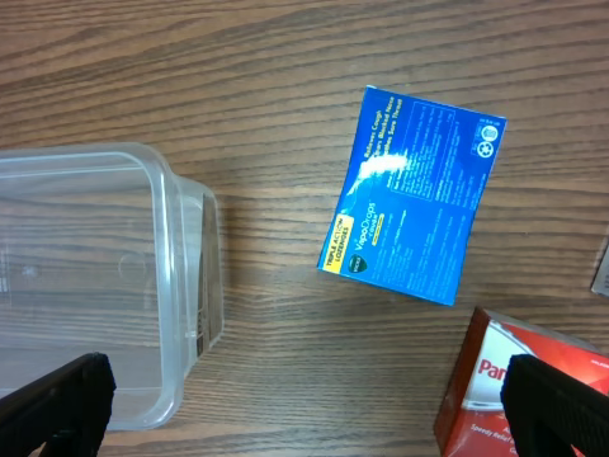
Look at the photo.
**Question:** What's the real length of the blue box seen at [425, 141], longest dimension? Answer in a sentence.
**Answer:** It measures roughly 110 millimetres.

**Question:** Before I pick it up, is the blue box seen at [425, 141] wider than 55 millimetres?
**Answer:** Yes.

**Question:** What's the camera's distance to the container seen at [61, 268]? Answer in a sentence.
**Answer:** That's 302 millimetres.

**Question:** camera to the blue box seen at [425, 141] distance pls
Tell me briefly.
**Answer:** Looks like 235 millimetres.

